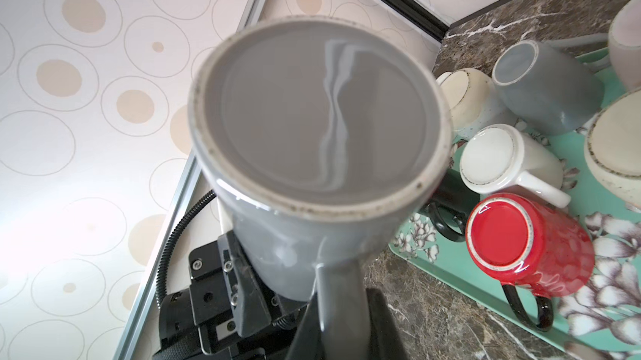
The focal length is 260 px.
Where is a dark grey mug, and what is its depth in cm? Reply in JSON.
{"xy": [549, 87], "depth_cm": 27.3}
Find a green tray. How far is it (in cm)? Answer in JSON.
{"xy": [633, 324], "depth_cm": 21.8}
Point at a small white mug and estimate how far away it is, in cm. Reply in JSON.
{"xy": [504, 160], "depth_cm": 28.4}
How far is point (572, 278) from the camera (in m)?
0.24
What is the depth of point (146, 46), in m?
0.47
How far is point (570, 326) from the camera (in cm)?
25.3
